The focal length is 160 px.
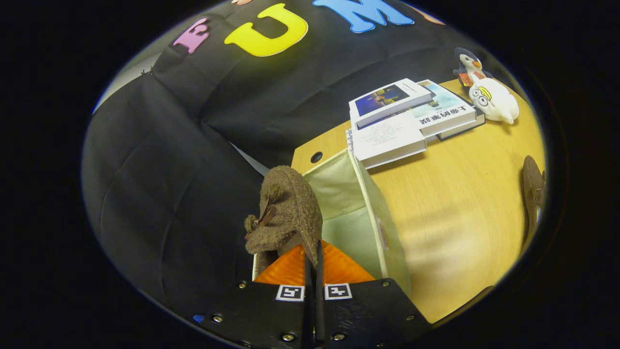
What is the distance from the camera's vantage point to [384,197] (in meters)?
0.305

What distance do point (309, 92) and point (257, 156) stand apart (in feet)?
1.677

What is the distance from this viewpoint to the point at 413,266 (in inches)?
7.02

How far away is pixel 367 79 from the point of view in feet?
1.633

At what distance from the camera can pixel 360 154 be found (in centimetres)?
33.4

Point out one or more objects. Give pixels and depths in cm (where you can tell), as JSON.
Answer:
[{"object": "penguin plush", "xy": [489, 94]}, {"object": "brown fuzzy shoe", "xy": [285, 213], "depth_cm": 14.1}, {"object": "storage box", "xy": [373, 213], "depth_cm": 13.9}, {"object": "wooden table", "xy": [461, 204]}]

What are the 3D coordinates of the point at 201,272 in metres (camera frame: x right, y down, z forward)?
(-0.473, 0.472, 0.427)

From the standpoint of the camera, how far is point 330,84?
1.790 feet

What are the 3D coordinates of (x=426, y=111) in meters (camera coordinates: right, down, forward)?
(0.266, -0.172, 0.267)

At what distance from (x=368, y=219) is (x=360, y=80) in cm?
58.5

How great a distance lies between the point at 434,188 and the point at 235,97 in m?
0.830

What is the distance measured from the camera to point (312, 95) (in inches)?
23.35

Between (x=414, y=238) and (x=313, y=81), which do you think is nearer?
(x=414, y=238)

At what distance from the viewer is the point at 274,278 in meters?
0.078

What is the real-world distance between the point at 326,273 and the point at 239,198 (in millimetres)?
780

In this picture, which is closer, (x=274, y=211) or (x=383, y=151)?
(x=274, y=211)

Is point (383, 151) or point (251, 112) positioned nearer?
point (383, 151)

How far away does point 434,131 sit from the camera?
0.825 feet
